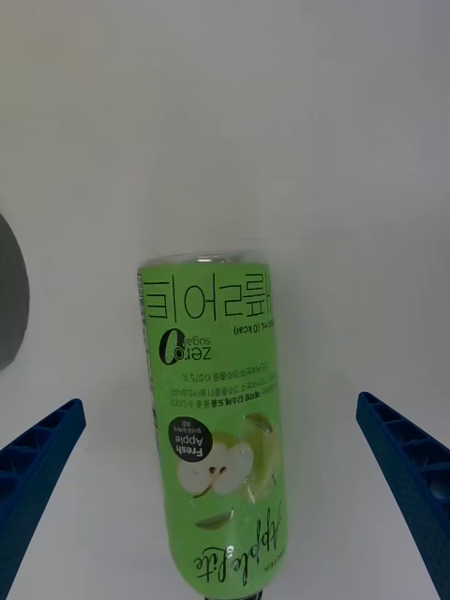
Operator: If you stretched a string from the PET bottle at 217,422 straight to point 305,561, how long would it be, in m? Tell me briefly.
Robot: Around 0.131 m.
Operator: If you stretched a string from point 244,550 straight to point 209,206, how long would it be, in m? Tell me briefly.
Robot: Around 0.172 m.
Operator: If you stretched a string from point 261,83 straight to point 322,68, how long would it be, in m? Tell me briefly.
Robot: Around 0.030 m.
Operator: If you stretched a string from point 100,345 straight to point 282,246, how long would it be, in m? Tell me briefly.
Robot: Around 0.137 m.
Operator: What distance is the PET bottle at 217,422 from the camera at, in m? Tell me briefly.
Robot: 0.157 m from the camera.
